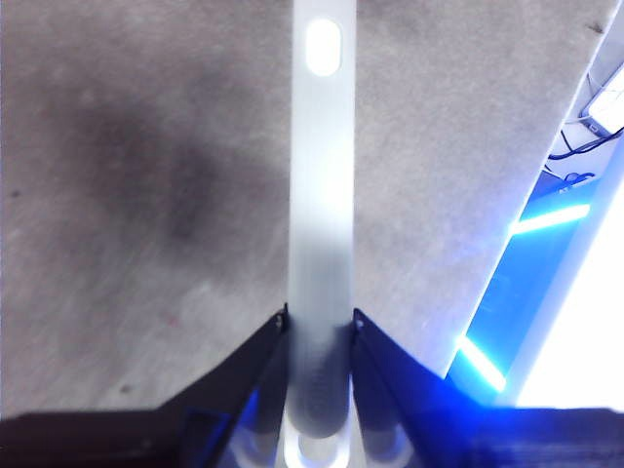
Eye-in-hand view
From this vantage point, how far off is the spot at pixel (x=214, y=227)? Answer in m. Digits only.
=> 0.243
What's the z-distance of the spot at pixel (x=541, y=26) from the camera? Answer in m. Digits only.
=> 0.244
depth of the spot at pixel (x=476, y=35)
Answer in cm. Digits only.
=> 24.4
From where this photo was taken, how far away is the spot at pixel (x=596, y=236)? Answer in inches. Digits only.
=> 9.7
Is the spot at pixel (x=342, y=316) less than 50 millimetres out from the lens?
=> no
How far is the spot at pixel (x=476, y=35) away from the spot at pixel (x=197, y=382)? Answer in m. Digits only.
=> 0.236
